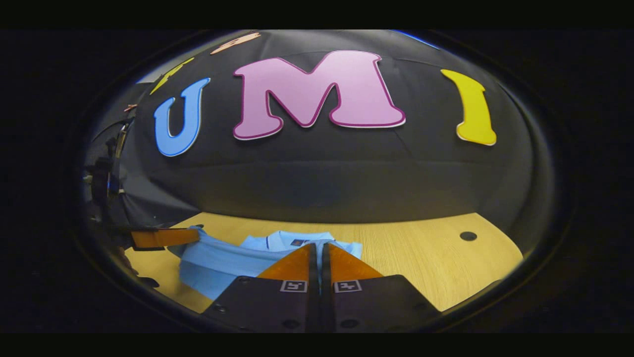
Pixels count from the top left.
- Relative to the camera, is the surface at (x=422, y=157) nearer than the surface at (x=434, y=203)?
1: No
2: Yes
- 2
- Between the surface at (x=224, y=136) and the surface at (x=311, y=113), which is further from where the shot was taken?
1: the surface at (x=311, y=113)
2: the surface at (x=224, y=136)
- 2
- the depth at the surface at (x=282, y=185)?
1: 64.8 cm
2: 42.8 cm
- 2
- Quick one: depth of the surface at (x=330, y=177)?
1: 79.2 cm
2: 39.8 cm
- 2
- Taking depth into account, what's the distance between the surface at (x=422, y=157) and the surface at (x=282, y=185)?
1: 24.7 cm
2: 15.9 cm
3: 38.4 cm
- 3
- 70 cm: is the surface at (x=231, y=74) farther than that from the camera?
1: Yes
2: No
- 2
